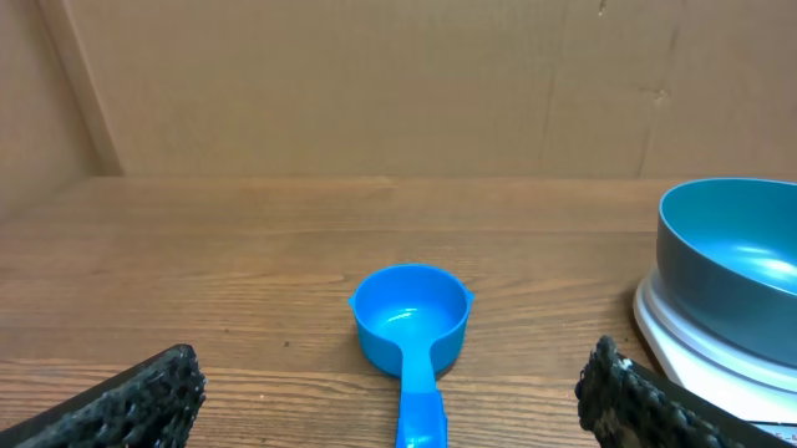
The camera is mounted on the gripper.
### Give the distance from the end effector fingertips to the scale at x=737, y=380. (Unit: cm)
28.3

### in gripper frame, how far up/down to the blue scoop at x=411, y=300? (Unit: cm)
13.8 down

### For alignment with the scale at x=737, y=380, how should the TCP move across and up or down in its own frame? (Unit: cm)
22.0 right / 13.3 down

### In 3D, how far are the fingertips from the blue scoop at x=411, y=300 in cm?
25.3

